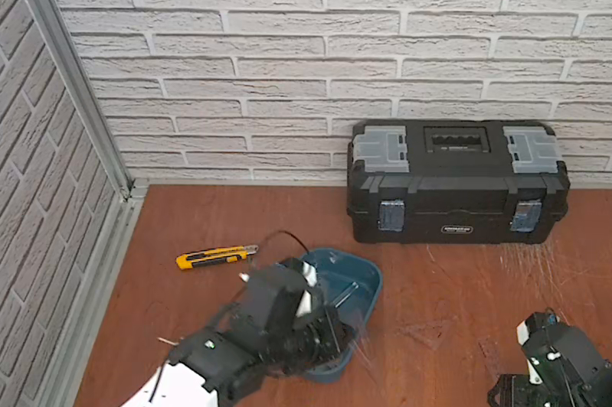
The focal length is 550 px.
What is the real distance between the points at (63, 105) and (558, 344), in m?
0.954
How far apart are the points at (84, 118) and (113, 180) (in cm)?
17.4
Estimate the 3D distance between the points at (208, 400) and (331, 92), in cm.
71.9
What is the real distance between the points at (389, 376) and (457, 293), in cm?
22.0
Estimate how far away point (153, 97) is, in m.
1.098
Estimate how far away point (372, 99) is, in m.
1.104
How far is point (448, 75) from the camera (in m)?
1.060
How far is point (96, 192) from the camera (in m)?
1.167
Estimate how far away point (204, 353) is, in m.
0.564
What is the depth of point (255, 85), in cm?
107.8
